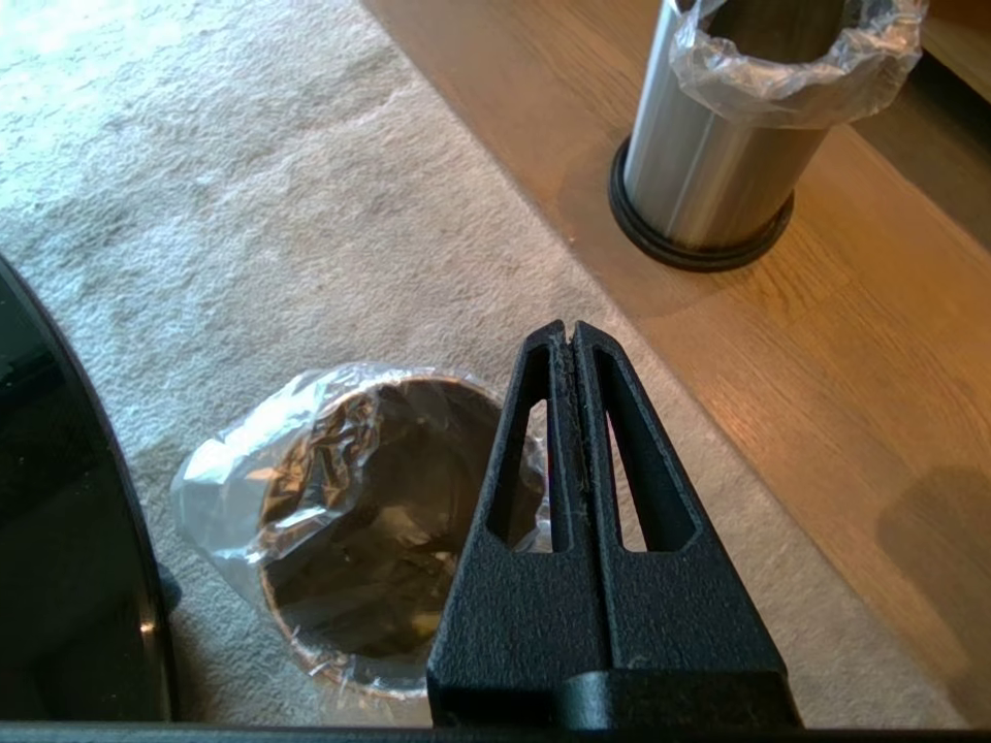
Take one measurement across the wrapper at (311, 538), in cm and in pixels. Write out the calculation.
True span ≈ 17.7 cm
Opposite edges: (285, 636), (360, 363)
Apparent span = √((360 - 285)² + (636 - 363)²) = 283 px
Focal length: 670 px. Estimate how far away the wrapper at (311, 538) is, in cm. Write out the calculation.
Depth = focal length · true span / apparent span = 670 · 17.7 / 283 = 41.9 cm
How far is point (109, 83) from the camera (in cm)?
94.4
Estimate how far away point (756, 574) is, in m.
0.71
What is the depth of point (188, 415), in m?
0.78
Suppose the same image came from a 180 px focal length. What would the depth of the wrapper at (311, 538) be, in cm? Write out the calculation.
Depth = focal length · true span / apparent span = 180 · 17.7 / 283 = 11.3 cm
